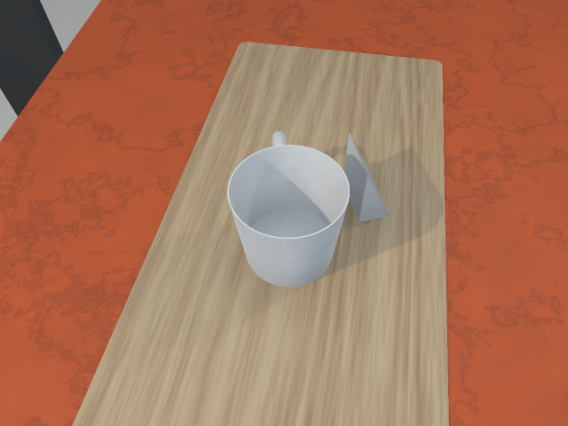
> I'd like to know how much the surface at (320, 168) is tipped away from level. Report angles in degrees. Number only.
85
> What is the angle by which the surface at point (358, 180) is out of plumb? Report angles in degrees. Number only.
0
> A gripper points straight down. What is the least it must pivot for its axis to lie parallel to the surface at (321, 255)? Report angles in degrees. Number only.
5
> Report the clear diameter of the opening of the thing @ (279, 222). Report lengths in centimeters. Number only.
7.9
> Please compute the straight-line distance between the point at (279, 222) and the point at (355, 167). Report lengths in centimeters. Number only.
7.4
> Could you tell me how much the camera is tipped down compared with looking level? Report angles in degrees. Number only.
53
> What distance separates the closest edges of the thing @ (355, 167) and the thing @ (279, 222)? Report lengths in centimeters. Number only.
2.3
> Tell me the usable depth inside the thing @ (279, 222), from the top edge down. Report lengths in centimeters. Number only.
6.6
